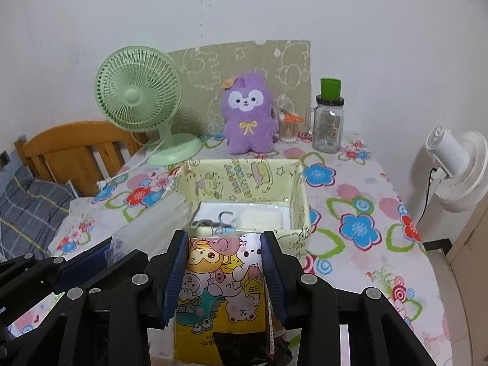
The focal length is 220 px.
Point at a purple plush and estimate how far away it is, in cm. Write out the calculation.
Position in the image: (250, 129)
Edge pixels: (224, 116), (271, 111)
Apparent size = √((271 - 224)² + (116 - 111)²) = 47 px
Actual size ≈ 12.6 cm
Depth = focal length · actual size / apparent size = 220 · 12.6 / 47 = 59.0 cm
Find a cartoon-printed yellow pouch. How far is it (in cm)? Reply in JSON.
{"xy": [222, 312], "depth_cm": 9.8}
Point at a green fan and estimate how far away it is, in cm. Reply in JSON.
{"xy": [138, 88], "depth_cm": 42.5}
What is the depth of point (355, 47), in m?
0.461
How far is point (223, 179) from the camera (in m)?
0.378
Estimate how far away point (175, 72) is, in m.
0.434
